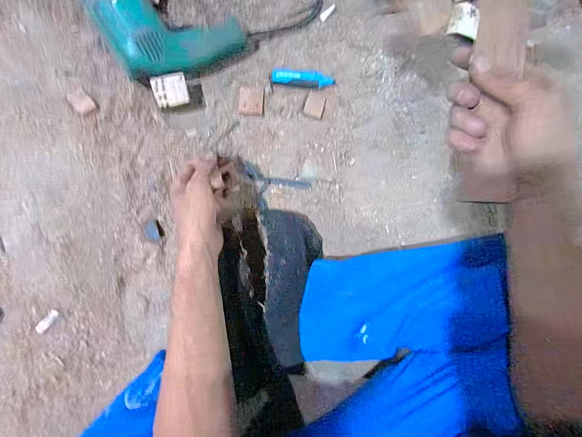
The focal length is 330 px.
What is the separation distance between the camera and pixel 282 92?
1.676 ft

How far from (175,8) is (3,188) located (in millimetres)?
361

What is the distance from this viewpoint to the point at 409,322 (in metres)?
0.403

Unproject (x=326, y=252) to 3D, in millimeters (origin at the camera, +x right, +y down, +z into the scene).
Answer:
(55, 54, 535)

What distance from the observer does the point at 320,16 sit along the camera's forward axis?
1.738ft

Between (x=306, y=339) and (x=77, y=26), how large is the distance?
548 mm

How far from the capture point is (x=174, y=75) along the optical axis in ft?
1.480

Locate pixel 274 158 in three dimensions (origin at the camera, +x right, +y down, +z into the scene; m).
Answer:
(-0.028, -0.095, 0.514)

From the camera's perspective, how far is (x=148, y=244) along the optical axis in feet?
1.541

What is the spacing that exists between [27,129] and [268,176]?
0.356 m

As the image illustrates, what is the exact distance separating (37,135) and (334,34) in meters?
0.479

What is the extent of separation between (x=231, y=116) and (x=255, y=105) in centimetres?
4.1

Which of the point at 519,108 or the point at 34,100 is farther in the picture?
the point at 34,100

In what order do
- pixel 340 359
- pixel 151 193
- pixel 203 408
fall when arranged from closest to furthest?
pixel 203 408 < pixel 340 359 < pixel 151 193

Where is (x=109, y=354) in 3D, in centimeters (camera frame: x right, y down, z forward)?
(-26.8, 20.0, 46.2)

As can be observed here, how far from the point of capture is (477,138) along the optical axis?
0.920ft

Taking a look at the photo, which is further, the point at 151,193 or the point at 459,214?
the point at 459,214

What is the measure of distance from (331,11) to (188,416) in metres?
0.590

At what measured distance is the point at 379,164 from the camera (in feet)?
1.812

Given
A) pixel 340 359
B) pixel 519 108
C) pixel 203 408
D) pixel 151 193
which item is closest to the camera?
pixel 519 108

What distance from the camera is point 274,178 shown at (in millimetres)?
513

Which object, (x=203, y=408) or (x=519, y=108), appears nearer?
(x=519, y=108)

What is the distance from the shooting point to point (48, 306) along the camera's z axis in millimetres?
442
